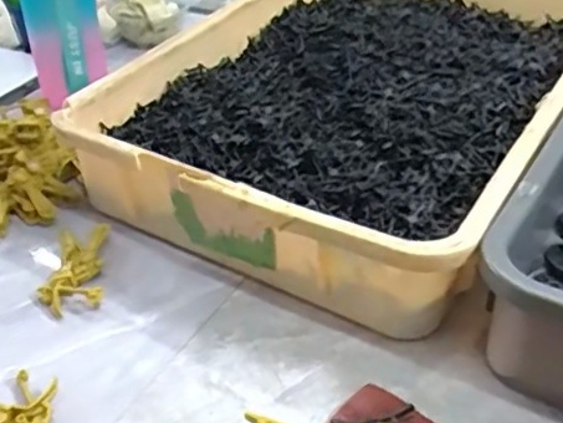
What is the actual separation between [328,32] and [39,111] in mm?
323

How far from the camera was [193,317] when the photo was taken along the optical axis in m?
0.516

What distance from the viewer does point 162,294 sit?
53.5 cm

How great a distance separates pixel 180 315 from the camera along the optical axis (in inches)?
20.43

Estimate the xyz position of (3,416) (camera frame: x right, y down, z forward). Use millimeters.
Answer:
(-180, 133, 429)

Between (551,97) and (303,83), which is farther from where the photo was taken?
(303,83)

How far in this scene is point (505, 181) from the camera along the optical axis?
49.2 centimetres

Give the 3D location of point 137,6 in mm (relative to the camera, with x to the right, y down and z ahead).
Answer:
(-184, -262, 869)

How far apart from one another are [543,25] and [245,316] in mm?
520

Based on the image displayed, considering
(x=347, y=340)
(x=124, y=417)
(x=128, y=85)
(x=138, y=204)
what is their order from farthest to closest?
(x=128, y=85) > (x=138, y=204) > (x=347, y=340) > (x=124, y=417)

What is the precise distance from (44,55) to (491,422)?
0.624 metres

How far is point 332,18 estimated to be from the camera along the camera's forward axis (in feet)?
2.564

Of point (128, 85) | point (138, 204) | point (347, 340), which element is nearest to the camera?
point (347, 340)

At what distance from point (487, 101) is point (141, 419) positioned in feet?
1.366

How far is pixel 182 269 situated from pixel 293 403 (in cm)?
15.7

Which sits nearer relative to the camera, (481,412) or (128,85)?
(481,412)

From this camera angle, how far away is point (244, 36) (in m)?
0.771

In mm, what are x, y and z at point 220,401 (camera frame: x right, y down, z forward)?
(-41, 126, 457)

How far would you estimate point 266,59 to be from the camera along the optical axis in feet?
2.386

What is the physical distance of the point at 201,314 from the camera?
52.0cm

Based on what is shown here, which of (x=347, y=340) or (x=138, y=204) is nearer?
(x=347, y=340)

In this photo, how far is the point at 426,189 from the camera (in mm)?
561

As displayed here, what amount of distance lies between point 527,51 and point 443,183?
0.250 meters
